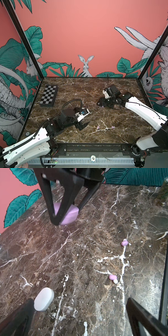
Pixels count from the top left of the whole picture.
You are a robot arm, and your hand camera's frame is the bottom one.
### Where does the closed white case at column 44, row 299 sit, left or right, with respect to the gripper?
Left, I think.

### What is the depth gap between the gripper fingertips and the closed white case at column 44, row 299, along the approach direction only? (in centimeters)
Roughly 11.6 centimeters ahead of the tips.

